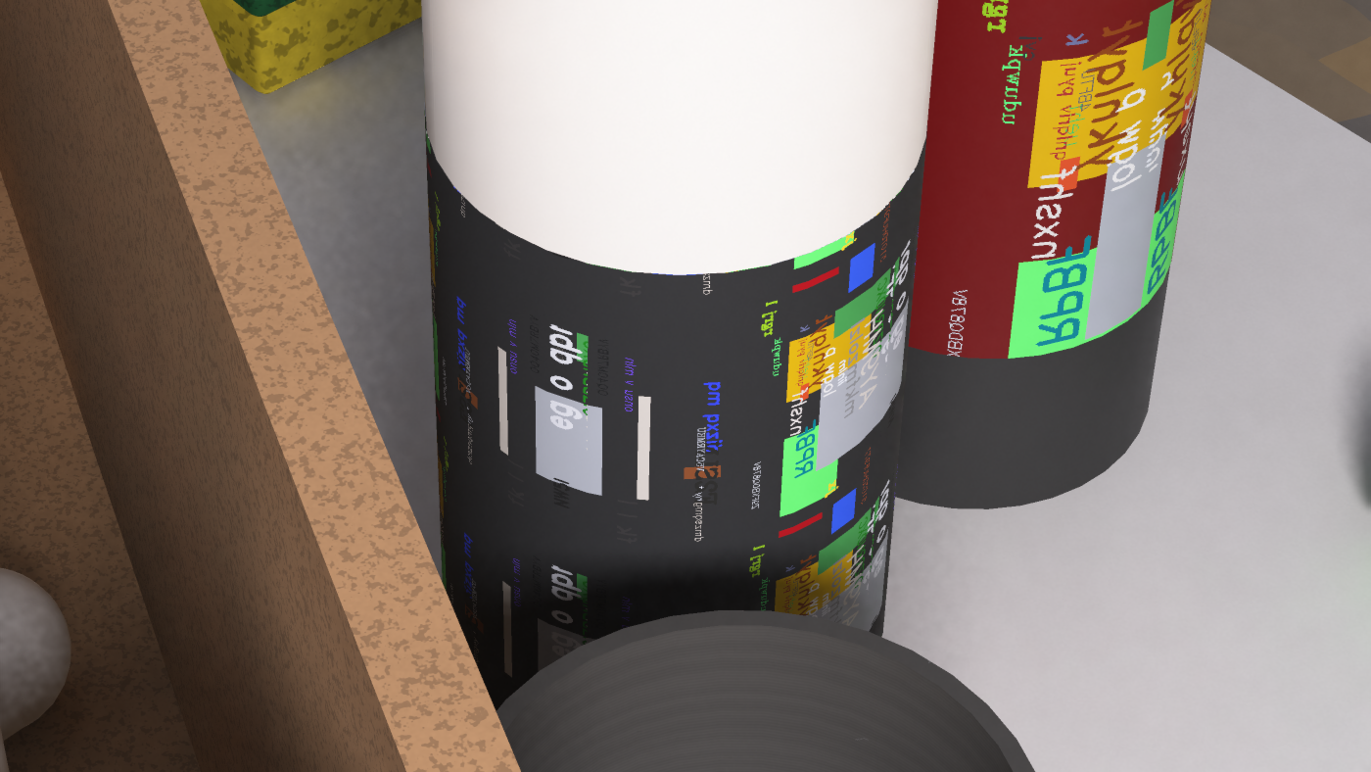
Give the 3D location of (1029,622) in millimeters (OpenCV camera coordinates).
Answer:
(64, 44, 669)

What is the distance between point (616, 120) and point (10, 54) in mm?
220

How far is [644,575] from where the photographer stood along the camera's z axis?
21.92 inches

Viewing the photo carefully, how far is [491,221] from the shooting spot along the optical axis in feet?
1.709

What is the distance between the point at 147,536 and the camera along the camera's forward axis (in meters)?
0.634

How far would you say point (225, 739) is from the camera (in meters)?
0.587

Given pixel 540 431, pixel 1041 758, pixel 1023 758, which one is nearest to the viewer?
pixel 1023 758

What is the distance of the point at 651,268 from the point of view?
0.513m

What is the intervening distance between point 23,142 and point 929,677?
0.255 m

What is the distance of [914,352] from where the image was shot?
0.665 metres

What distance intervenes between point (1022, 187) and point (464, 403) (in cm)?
12.9

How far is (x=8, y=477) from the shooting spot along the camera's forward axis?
0.687m

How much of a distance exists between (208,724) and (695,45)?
0.588 feet

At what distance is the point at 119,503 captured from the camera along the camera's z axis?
667mm

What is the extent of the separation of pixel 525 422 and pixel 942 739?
8.0 centimetres

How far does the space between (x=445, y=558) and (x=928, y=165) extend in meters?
0.114

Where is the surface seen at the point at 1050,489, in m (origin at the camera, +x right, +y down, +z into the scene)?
(0.071, 0.020, 0.691)

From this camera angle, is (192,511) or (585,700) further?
(192,511)

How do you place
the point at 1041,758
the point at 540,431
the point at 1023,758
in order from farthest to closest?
the point at 1041,758 → the point at 540,431 → the point at 1023,758

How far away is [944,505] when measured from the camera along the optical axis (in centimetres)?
69.0

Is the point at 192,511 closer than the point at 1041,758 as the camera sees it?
Yes

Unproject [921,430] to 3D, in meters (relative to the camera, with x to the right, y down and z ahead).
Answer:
(0.045, 0.008, 0.678)
